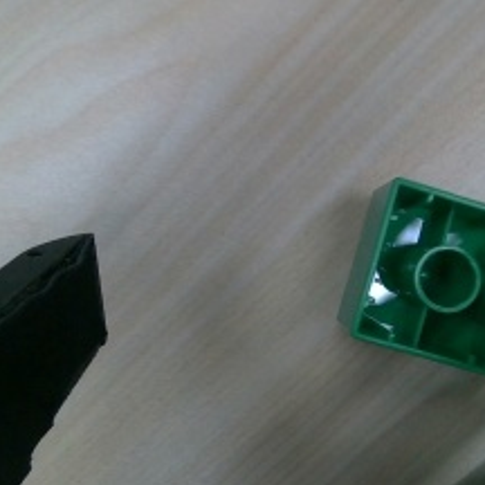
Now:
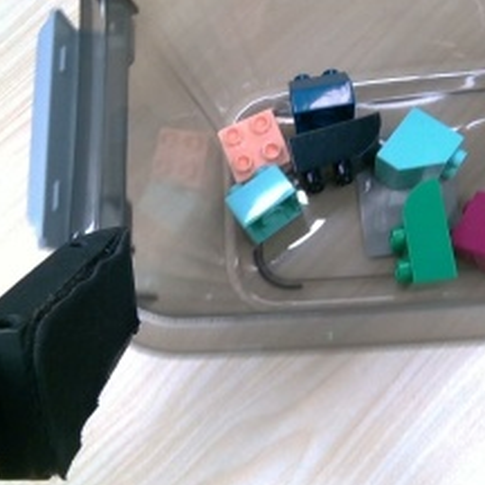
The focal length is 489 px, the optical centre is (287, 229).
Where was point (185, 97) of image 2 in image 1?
out of view
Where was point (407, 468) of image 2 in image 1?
[380, 127]
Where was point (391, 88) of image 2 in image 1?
out of view
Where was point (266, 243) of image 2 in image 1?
out of view
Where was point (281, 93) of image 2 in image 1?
out of view
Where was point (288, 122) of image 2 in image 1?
out of view
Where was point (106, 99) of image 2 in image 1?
out of view
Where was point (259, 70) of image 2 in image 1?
out of view
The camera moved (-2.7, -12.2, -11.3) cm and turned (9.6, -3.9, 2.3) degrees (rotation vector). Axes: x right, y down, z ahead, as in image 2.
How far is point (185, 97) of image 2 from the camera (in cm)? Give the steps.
Match in image 1: out of view, so can't triangulate
Estimated depth: about 22.9 cm
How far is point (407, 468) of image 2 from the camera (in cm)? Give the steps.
Match in image 1: (380, 127)
Lens distortion: small
Corrected for the turn = (380, 127) rotated by (-9.6, 3.9, -2.3) degrees = (410, 205)
Shift in y = 205 - 468 = -263 px
Pixels from centre = 205 - 229 = -24 px
Depth = (focal length * move down - pixels from centre * move ahead) / shift = (489 * (-12.2) - (-24) * (-11.3)) / (-263) = (-5965.8 - 271.2) / (-263) = -6237 / (-263) = 23.7 cm
